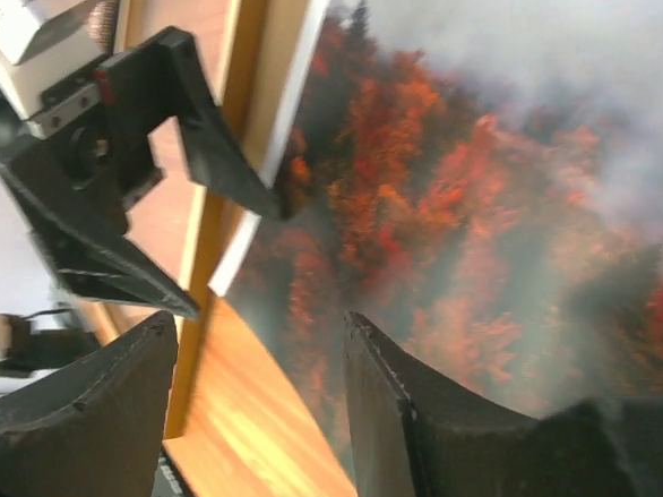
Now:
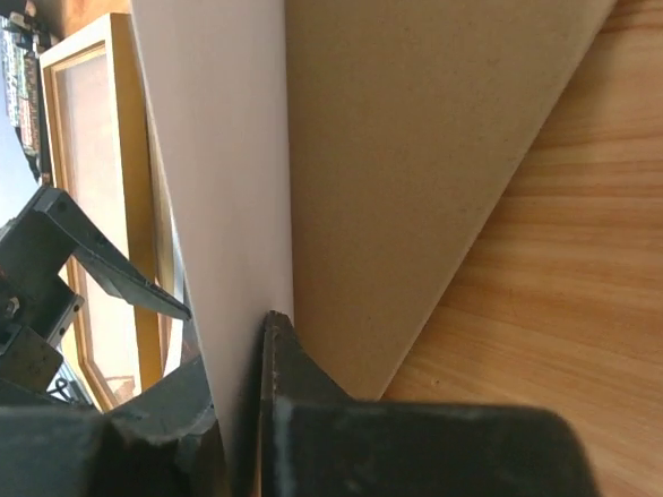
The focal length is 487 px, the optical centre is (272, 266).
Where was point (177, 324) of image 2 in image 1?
[248, 228]
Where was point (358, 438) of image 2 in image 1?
on the gripper
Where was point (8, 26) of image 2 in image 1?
out of view
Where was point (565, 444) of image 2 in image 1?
on the gripper
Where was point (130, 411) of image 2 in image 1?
on the gripper
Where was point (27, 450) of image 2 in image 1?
on the gripper
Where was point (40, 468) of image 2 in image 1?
on the gripper
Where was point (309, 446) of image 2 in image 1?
on the gripper
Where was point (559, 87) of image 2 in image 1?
out of view
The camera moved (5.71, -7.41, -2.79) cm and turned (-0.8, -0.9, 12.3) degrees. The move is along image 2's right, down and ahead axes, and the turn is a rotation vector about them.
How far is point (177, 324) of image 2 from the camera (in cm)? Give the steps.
Match in image 1: (248, 228)
Lens distortion: small
Corrected for the turn = (248, 228) rotated by (0.8, 0.9, -12.3) degrees = (247, 226)
Disparity in y = 226 − 324 = -98 px
Pixels from centre = 226 − 266 = -40 px
Depth = (focal length × move down − pixels from centre × move ahead) / disparity = (487 × (-7.41) − (-40) × (-2.79)) / (-98) = (-3608.67 − 111.6) / (-98) = -3720.27 / (-98) = 38.0 cm
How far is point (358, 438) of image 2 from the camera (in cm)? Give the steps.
Match in image 1: it moves with the camera, so can't triangulate
Depth by eye ≈ 3.2 cm
